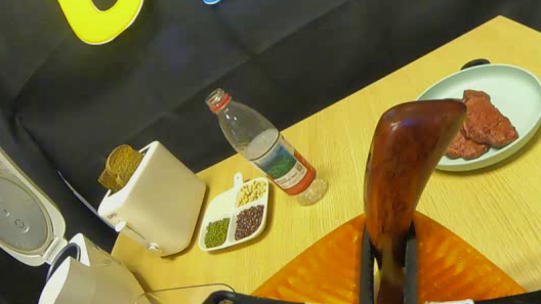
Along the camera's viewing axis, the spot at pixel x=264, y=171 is 0.46m out.
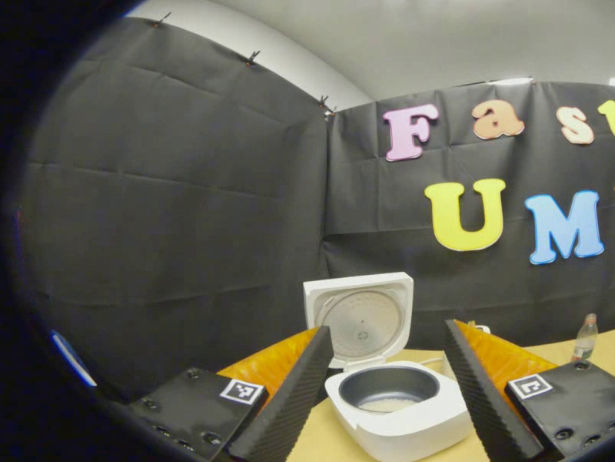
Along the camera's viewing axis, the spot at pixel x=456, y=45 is 1.57m out.
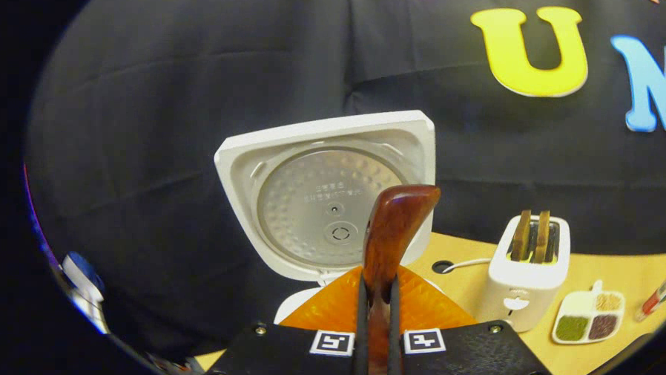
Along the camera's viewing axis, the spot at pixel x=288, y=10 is 0.75m out.
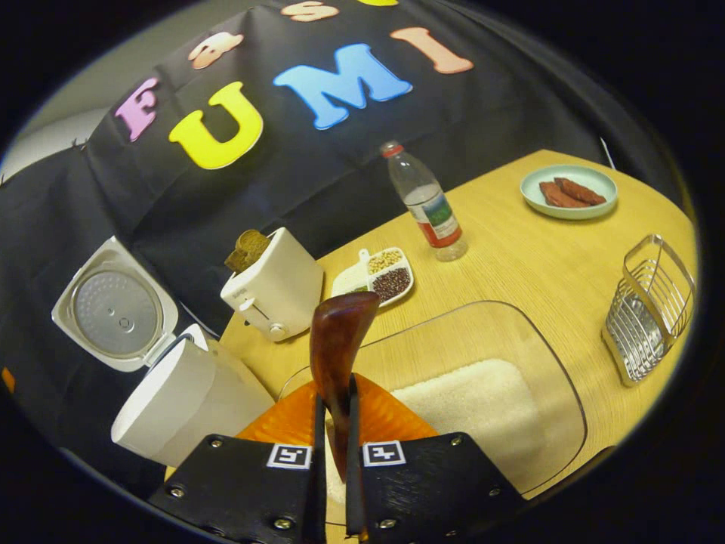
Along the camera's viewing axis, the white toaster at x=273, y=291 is 0.39m out.
